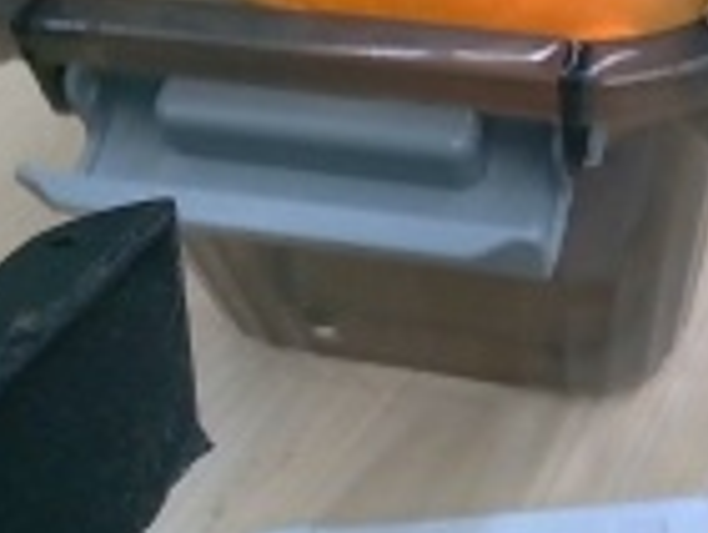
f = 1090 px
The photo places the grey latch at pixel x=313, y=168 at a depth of 7.5 in.
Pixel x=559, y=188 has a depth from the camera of 7.0 in.
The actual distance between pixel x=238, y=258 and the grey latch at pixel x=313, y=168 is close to 2.8 in.
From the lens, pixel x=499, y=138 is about 7.3 in away.
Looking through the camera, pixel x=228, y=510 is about 10.8 in away.
